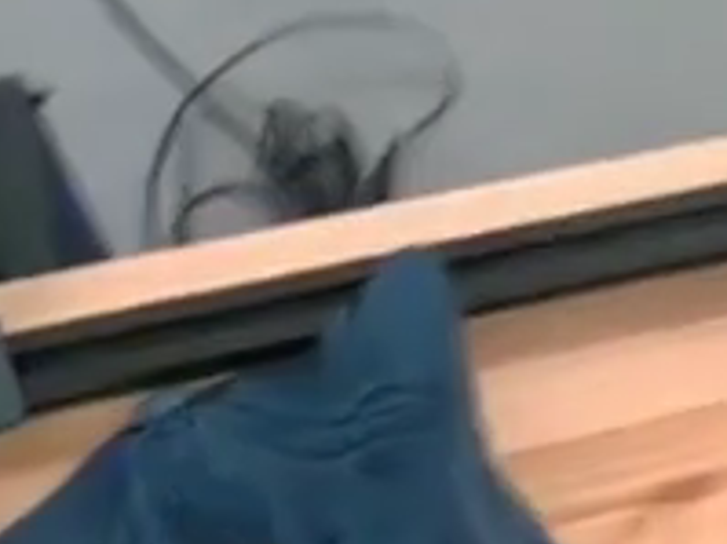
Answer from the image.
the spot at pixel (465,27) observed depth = 1412 millimeters
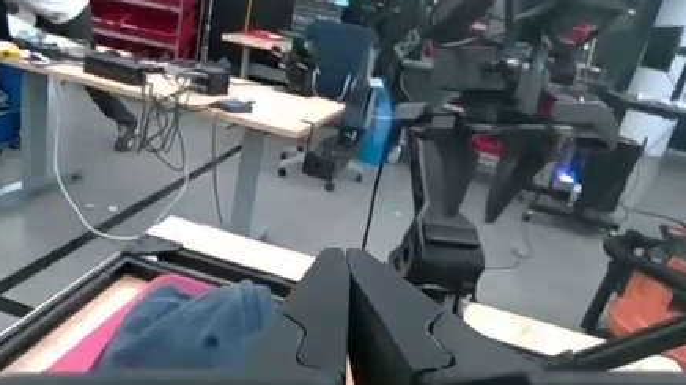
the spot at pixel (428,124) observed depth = 484 millimeters
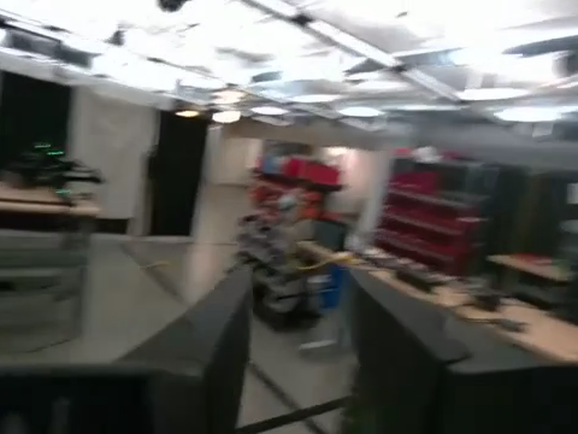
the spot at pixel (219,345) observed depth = 66 millimeters
